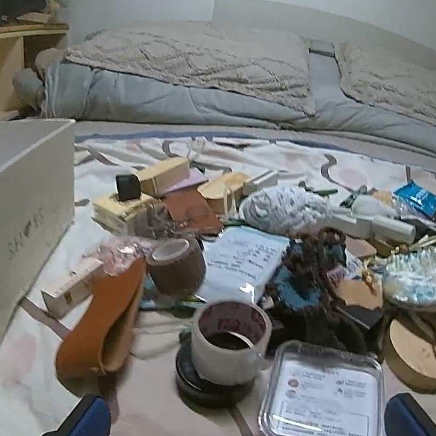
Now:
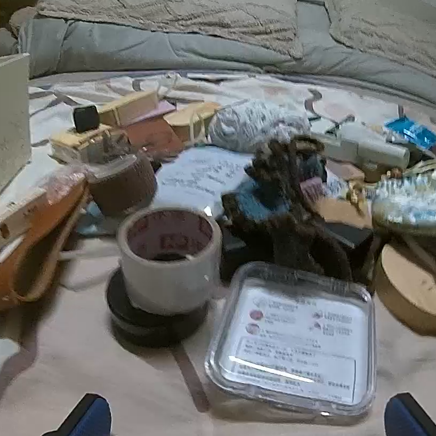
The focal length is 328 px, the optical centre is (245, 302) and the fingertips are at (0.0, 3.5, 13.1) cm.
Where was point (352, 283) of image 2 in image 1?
[366, 356]
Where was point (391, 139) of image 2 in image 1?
[400, 213]
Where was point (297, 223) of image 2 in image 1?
[326, 313]
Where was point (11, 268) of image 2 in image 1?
[97, 343]
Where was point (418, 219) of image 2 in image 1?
[420, 298]
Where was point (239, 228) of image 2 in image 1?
[279, 313]
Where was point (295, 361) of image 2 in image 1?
[324, 418]
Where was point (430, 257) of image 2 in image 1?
[429, 328]
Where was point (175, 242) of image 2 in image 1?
[229, 325]
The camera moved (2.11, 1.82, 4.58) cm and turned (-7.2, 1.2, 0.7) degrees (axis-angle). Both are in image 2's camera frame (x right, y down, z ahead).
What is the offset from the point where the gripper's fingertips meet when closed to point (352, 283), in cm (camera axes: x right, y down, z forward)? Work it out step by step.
Same point in image 1: (366, 356)
Lens distortion: too large to triangulate
Depth by eye ≈ 16.8 cm
Right of the camera ≈ 5.7 cm
Down from the camera ≈ -1.0 cm
From the fingertips = (right, down, depth) - fingertips = (5.7, -1.0, 16.8) - (0.0, 3.5, 13.1) = (5.7, -4.5, 3.7) cm
Between the fingers? no
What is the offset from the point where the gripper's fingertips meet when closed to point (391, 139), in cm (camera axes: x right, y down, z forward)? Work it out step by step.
Same point in image 1: (400, 213)
Lens distortion: too large to triangulate
Depth by eye ≈ 26.1 cm
Right of the camera ≈ 13.9 cm
Down from the camera ≈ -15.4 cm
From the fingertips = (right, down, depth) - fingertips = (13.9, -15.4, 26.1) - (0.0, 3.5, 13.1) = (13.9, -18.9, 13.0) cm
Between the fingers? no
